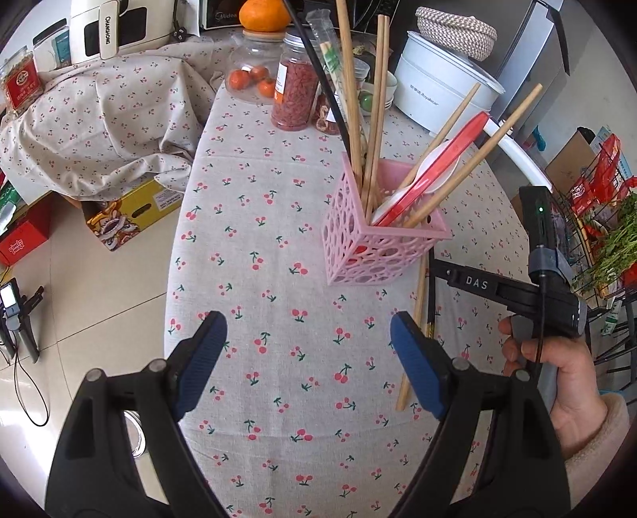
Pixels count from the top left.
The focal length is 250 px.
camera depth of the surface at (x=328, y=66) (m): 0.12
true distance the pink perforated utensil basket at (x=370, y=247) to the red-and-white spoon at (x=430, y=175) (m): 0.07
front-most of the surface at (x=439, y=89), the red-and-white spoon at (x=430, y=175): red-and-white spoon at (x=430, y=175)
far object the surface at (x=250, y=349) vs the surface at (x=252, y=232): surface at (x=252, y=232)
